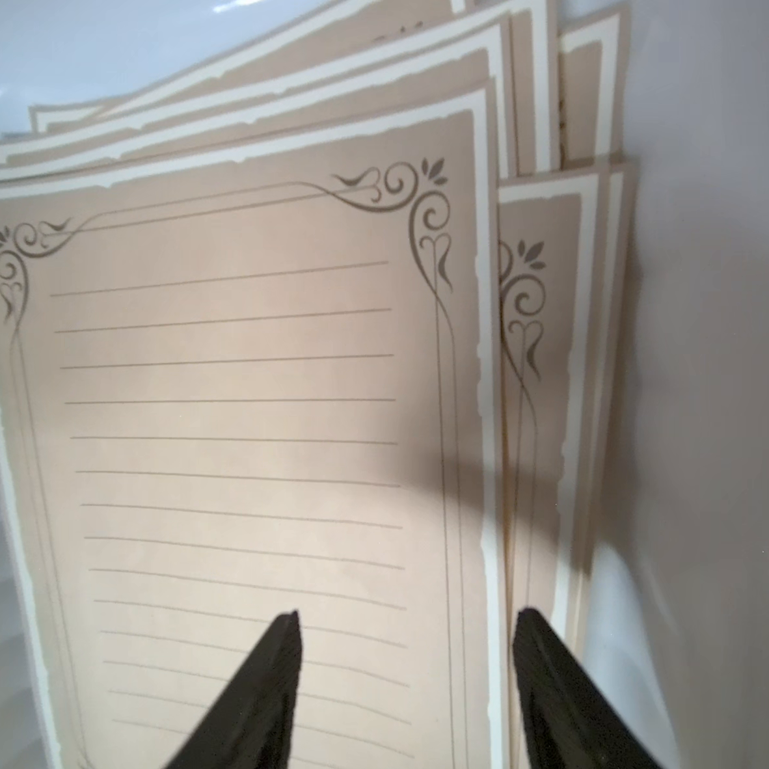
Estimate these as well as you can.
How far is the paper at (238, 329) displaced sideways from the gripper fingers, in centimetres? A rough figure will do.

5 centimetres left

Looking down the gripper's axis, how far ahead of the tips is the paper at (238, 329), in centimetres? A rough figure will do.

6 centimetres

